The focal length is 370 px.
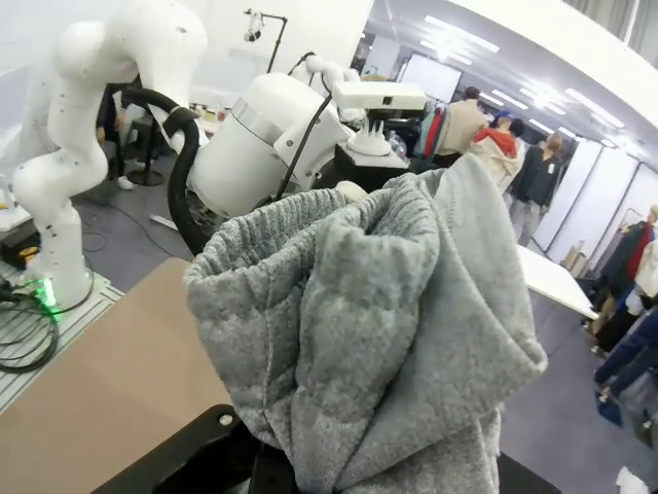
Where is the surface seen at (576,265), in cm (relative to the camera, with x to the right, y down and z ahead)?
(324.8, 5.9, 416.2)

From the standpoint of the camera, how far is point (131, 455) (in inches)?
17.76

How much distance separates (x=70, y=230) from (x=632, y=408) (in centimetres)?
406.6

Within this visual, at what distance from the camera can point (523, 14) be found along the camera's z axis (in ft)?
9.363

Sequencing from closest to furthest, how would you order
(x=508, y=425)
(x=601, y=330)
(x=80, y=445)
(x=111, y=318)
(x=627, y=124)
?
(x=80, y=445), (x=111, y=318), (x=508, y=425), (x=601, y=330), (x=627, y=124)

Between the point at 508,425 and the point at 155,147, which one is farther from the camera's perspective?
the point at 155,147

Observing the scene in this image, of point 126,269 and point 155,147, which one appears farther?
point 155,147

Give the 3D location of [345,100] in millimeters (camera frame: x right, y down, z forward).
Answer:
(13, -124, 271)

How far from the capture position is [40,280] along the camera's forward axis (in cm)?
72.1

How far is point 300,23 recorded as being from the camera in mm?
3417

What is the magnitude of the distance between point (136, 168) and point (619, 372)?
16.002 feet

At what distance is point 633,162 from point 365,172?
18.544 ft

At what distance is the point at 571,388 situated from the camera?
244.2 centimetres

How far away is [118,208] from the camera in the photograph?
103.13 inches

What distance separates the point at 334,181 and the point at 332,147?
4.1 centimetres

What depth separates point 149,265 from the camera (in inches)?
86.09

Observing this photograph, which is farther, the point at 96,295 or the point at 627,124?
the point at 627,124

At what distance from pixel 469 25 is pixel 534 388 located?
4021mm

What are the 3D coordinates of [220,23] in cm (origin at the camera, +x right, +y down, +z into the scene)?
(-108.2, -235.8, 307.6)

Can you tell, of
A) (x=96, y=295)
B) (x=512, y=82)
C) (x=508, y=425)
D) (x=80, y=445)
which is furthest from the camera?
(x=512, y=82)

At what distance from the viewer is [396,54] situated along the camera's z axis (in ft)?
18.382

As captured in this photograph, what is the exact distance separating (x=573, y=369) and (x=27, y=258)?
3.687m

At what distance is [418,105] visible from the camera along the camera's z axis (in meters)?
0.288
